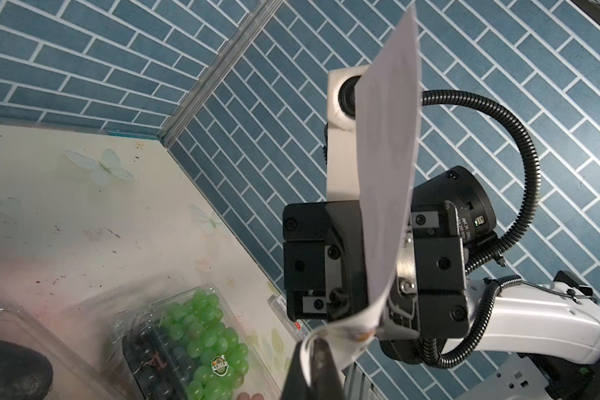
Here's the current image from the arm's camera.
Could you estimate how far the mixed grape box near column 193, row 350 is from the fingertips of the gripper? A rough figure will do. Around 32 cm.
